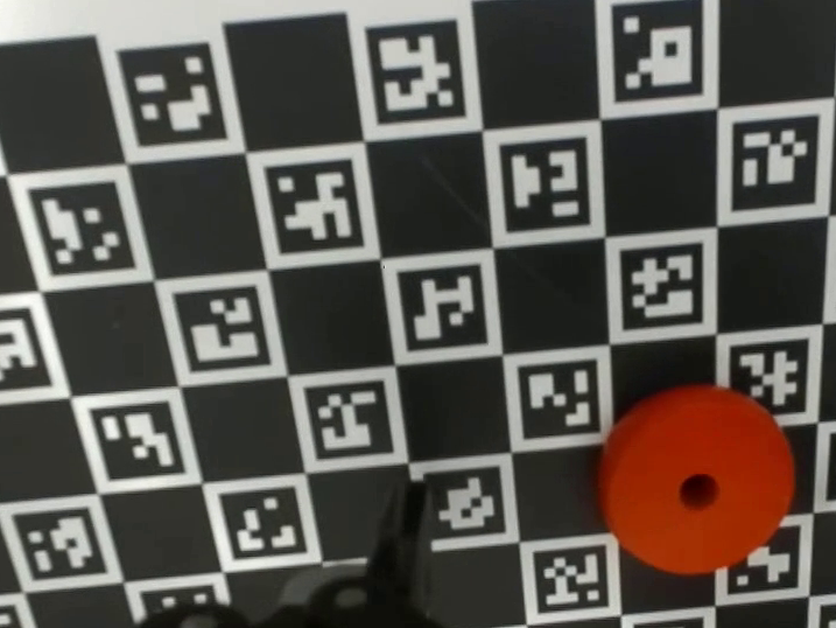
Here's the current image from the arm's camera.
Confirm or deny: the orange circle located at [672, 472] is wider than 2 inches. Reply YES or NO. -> NO
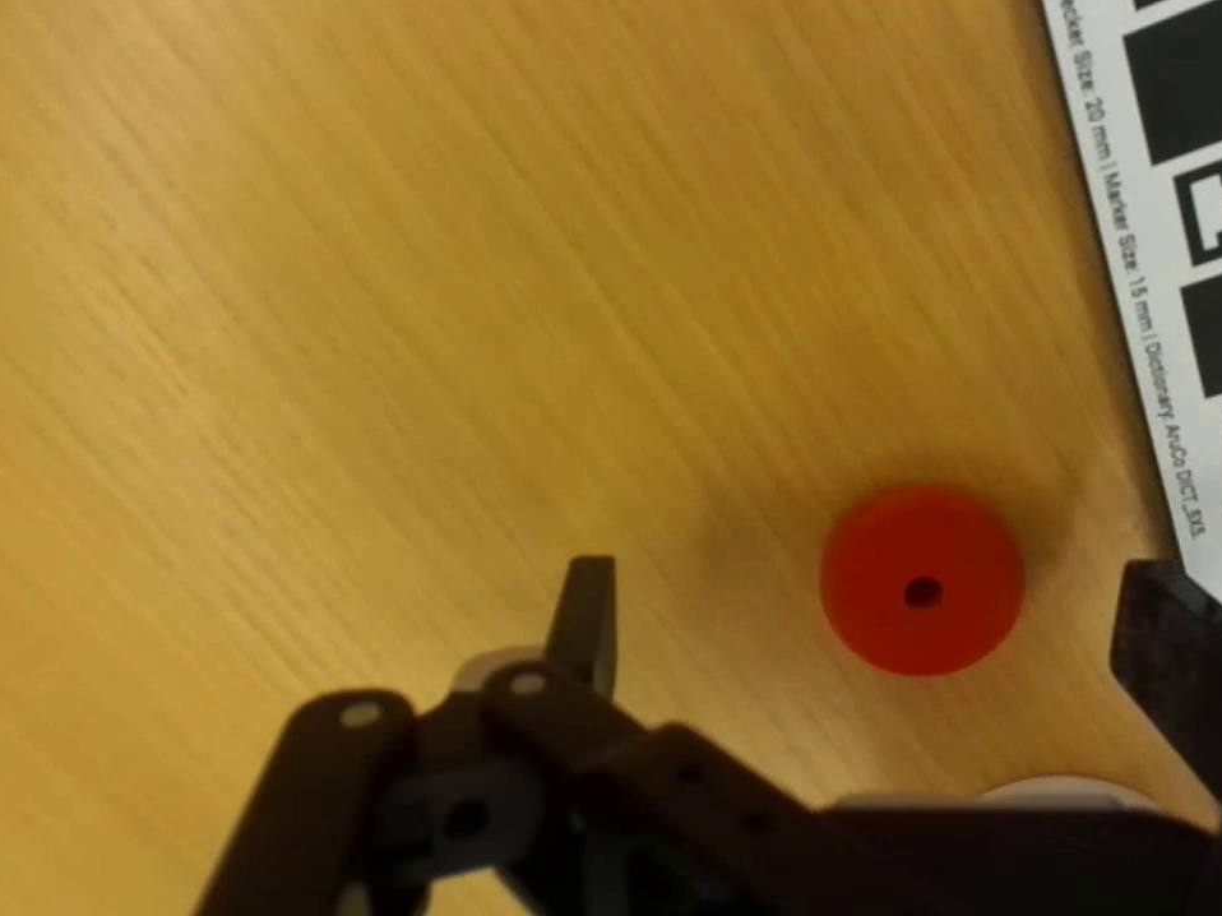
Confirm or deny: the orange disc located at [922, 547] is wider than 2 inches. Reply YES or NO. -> NO
